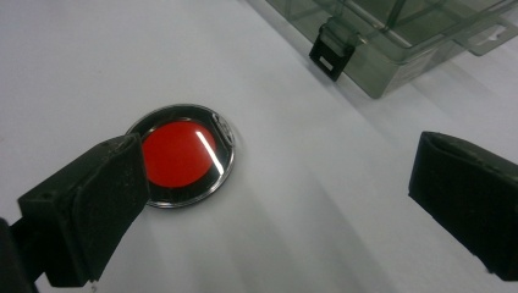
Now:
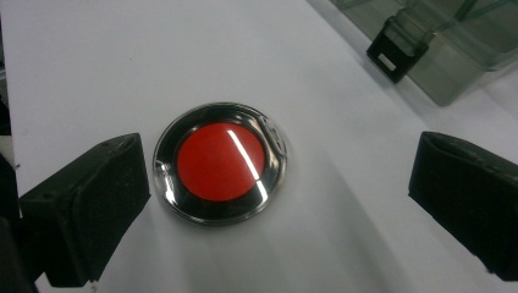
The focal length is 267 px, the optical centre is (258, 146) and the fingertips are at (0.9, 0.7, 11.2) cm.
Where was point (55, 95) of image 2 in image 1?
[30, 107]
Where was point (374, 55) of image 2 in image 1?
[316, 58]
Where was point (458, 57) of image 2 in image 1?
[379, 55]
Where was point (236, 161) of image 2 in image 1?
[192, 153]
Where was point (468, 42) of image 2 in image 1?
[383, 41]
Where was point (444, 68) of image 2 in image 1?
[376, 66]
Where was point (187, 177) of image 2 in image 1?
[149, 169]
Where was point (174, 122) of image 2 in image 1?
[135, 124]
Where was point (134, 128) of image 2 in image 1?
[102, 132]
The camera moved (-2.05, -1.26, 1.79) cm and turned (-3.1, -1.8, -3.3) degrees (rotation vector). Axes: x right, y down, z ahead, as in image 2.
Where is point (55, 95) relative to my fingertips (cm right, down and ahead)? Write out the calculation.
Same point in image 1: (30, 107)
Lens distortion: small
With the camera's turn undone = (30, 107) rotated by (3.1, 1.8, 3.3) degrees = (45, 81)
Disparity in y = 81 − 95 = -14 px
Pixels from centre = 81 − 146 = -65 px
Depth = (focal length × move down − pixels from centre × move ahead) / disparity = (267 × (-1.26) − (-65) × 1.79) / (-14) = (-336.42 − (-116.35)) / (-14) = -220.07 / (-14) = 15.7 cm
Right of the camera ≈ -12.1 cm
Down from the camera ≈ -3.0 cm
From the fingertips = (right, down, depth) − fingertips = (-12.1, -3.0, 15.7) − (0.9, 0.7, 11.2) = (-13.0, -3.7, 4.5) cm
Would closing now pinch that exact spot? no
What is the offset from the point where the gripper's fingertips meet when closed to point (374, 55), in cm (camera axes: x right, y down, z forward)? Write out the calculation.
Same point in image 1: (316, 58)
Lens distortion: small
With the camera's turn undone = (316, 58) rotated by (3.1, 1.8, 3.3) degrees = (332, 45)
Disparity in x = 332 − 374 = -42 px
Pixels from centre = 332 − 258 = 74 px
Depth = (focal length × move right − pixels from centre × move ahead) / disparity = (267 × (-2.05) − 74 × 1.79) / (-42) = (-547.35 − 132.46) / (-42) = -679.81 / (-42) = 16.2 cm
Right of the camera = (x − centre x) × depth / focal length = (374 − 258) × 16.2 / 267 = 7.0 cm
Down from the camera = (y − centre y) × depth / focal length = (55 − 146) × 16.2 / 267 = -5.5 cm
From the fingertips = (right, down, depth) − fingertips = (7.0, -5.5, 16.2) − (0.9, 0.7, 11.2) = (6.1, -6.2, 5.0) cm
Would closing now pinch that exact spot? no
